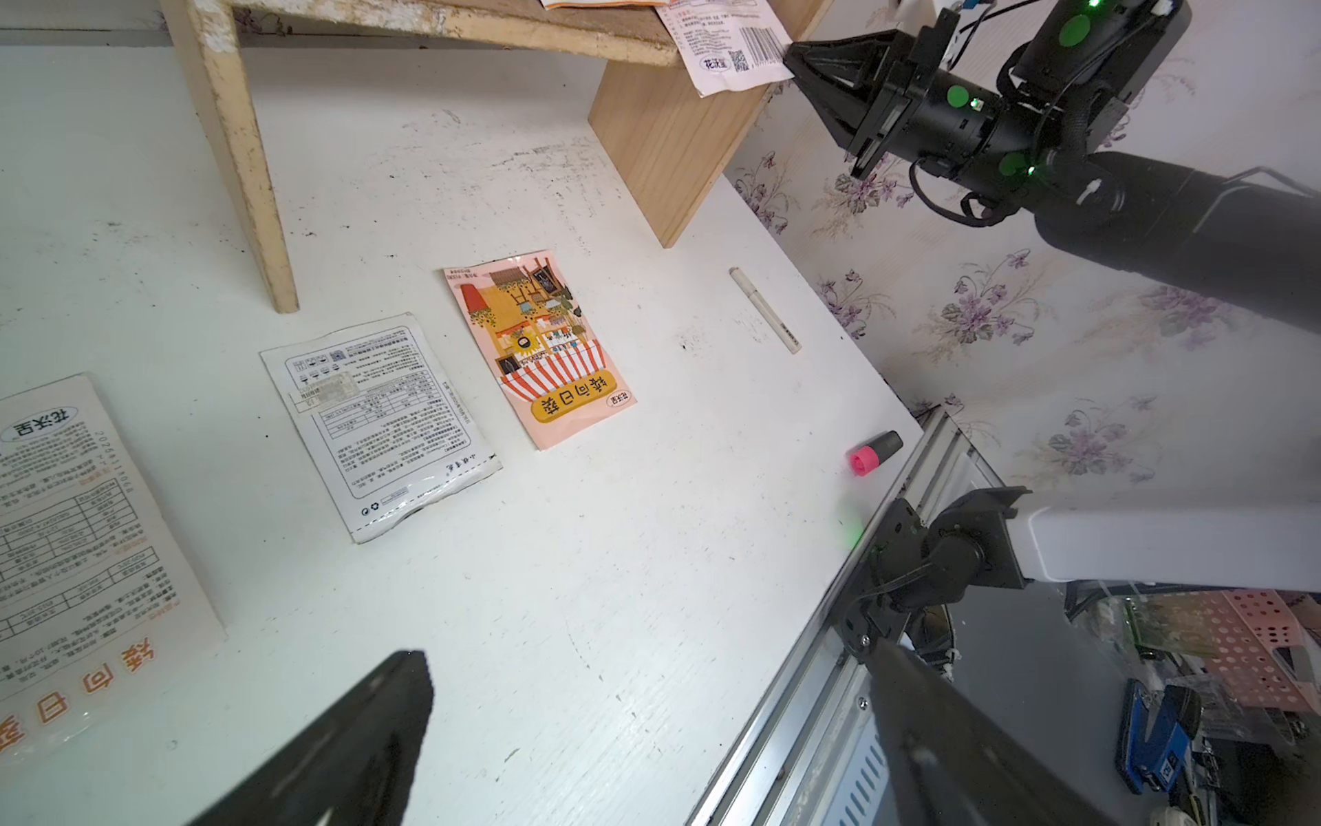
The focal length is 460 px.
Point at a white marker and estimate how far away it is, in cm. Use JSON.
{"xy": [740, 279], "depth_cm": 60.4}
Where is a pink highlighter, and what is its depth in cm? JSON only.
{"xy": [864, 460], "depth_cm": 55.2}
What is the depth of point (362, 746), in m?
0.07
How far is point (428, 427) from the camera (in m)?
0.35
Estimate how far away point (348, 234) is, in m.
0.39
